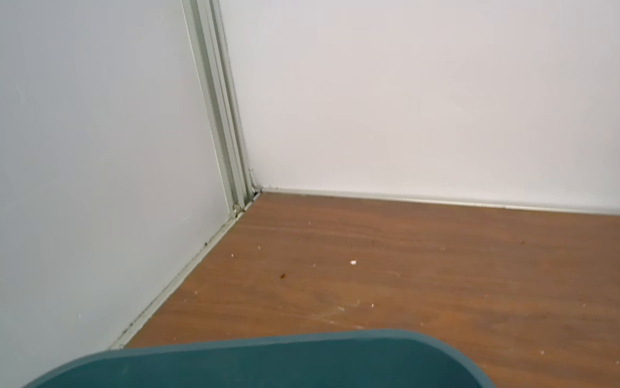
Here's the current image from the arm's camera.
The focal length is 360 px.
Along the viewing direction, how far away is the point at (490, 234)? Around 37.0 centimetres.
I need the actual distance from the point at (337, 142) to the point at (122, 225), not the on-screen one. roughly 26.6 centimetres
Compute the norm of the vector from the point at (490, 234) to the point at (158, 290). It comes to 35.7 centimetres.
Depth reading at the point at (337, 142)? It's about 48.7 centimetres away.
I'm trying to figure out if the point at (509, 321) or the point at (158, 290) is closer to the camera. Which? Looks like the point at (509, 321).
